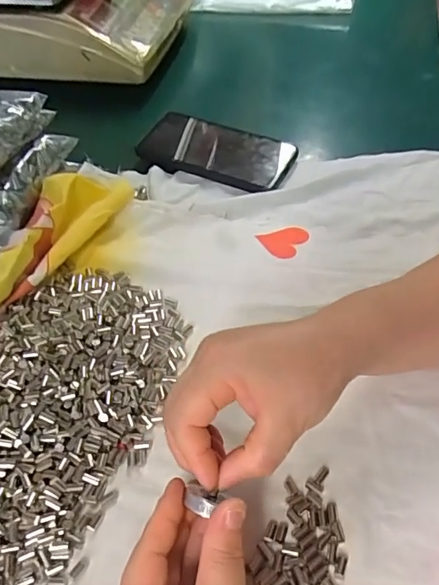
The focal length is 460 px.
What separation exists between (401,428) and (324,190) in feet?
0.84

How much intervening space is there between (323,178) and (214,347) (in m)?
0.30

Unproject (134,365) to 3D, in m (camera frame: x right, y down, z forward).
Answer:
(-0.063, 0.056, 0.343)

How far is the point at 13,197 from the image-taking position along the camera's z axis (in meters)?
0.42

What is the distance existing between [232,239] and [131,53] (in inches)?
12.44

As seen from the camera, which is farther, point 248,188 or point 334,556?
point 248,188

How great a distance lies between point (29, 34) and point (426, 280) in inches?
22.04

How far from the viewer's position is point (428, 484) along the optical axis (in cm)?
27.5

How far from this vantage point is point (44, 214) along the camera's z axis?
1.340ft

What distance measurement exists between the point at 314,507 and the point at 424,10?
114.6cm

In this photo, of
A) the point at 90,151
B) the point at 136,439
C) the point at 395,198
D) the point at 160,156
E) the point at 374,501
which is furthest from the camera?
the point at 90,151

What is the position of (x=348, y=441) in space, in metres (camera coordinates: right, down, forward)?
(0.087, 0.101, 0.300)

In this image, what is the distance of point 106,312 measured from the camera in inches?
15.05

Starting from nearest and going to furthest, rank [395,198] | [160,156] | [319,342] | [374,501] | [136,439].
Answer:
1. [319,342]
2. [374,501]
3. [136,439]
4. [395,198]
5. [160,156]

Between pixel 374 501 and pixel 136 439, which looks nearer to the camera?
pixel 374 501

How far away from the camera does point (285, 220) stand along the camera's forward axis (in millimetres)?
451

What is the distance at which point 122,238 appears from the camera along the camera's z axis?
0.44 meters

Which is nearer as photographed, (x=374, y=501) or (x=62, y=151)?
(x=374, y=501)

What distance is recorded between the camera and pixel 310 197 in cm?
47.0

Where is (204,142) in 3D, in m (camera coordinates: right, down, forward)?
(-0.016, -0.161, 0.538)

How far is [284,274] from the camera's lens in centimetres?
40.2

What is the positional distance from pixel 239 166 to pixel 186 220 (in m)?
0.09

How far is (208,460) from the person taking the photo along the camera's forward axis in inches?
8.71
